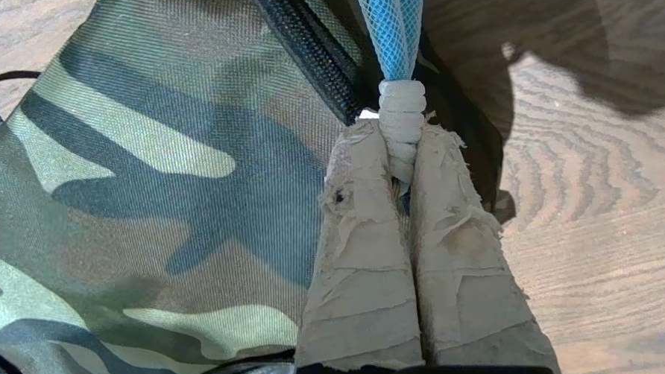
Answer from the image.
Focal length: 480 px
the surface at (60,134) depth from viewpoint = 21.8 centimetres
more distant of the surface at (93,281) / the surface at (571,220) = the surface at (571,220)
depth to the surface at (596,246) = 37.9 centimetres
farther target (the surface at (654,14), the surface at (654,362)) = the surface at (654,362)
